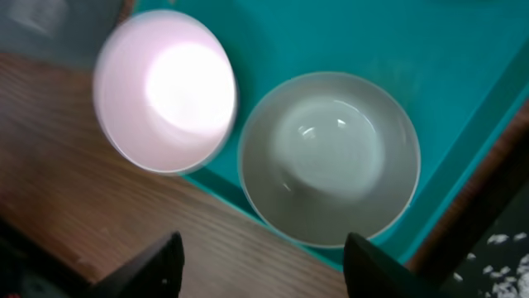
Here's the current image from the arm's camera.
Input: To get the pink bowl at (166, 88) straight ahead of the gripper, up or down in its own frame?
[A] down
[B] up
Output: [B] up
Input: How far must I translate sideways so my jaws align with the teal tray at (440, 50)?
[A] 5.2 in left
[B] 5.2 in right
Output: [B] 5.2 in right
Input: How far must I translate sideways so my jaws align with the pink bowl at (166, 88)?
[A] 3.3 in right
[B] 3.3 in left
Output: [B] 3.3 in left
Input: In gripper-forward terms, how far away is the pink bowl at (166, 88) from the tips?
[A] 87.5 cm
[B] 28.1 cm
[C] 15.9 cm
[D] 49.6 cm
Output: [C] 15.9 cm
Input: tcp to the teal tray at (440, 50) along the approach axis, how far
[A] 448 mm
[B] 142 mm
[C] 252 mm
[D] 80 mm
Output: [B] 142 mm
